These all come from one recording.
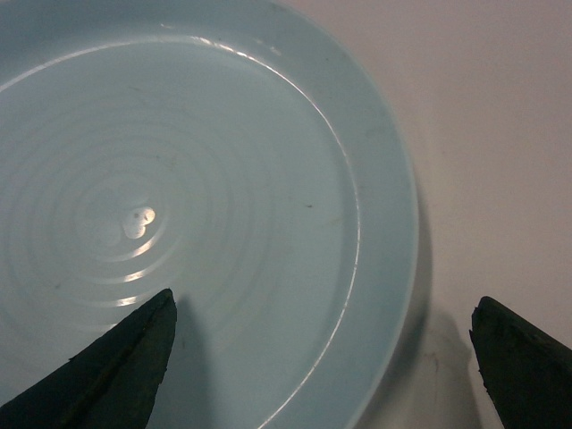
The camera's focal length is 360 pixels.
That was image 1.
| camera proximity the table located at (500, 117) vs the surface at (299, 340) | the surface at (299, 340) |
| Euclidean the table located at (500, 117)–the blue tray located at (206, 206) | 11.6 centimeters |
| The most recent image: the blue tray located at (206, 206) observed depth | 11.9 centimeters |
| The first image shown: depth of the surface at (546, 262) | 11.4 centimeters |
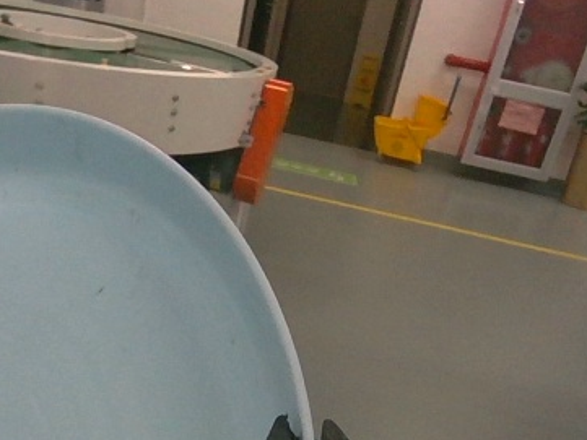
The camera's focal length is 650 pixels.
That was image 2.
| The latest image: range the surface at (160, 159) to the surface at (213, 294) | 2.9 centimeters |
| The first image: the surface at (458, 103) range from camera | 13.9 centimeters |
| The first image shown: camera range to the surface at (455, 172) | 12.6 centimeters |
